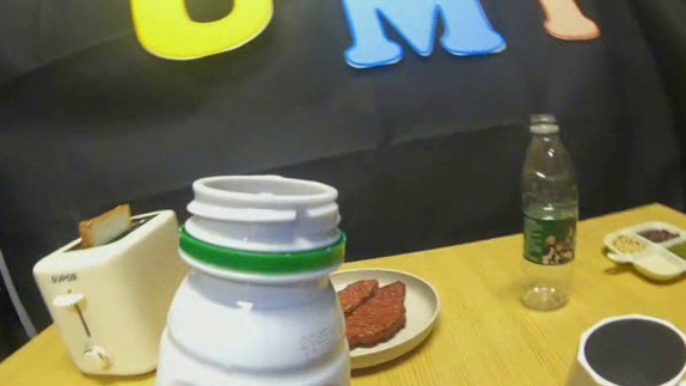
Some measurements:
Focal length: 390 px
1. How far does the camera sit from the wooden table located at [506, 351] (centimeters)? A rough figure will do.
Roughly 31 centimeters.
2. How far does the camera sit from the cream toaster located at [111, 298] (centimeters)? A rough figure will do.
Roughly 33 centimeters.
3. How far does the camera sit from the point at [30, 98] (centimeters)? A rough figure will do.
Roughly 61 centimeters.
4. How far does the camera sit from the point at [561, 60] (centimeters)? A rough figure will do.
Roughly 71 centimeters.
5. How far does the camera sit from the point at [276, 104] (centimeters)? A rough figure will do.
Roughly 67 centimeters.
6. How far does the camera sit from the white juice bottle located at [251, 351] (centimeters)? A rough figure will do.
Roughly 8 centimeters.
